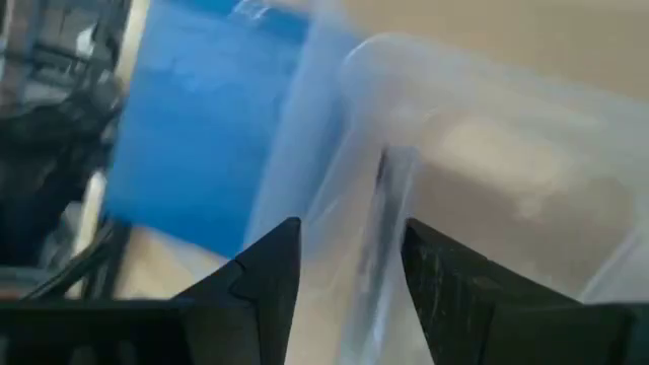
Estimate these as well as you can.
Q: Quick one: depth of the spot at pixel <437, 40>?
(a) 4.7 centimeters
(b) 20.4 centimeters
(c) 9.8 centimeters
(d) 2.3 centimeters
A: (b)
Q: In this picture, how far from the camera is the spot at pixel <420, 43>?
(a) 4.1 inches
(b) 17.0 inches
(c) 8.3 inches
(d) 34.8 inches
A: (c)
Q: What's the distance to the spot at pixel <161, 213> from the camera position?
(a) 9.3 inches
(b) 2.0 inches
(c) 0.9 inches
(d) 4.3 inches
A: (a)
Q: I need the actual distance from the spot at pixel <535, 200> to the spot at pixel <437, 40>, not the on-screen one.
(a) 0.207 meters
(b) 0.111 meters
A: (b)
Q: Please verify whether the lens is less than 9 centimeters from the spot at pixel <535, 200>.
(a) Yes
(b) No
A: (b)
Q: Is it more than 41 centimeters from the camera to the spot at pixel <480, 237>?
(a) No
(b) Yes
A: (a)
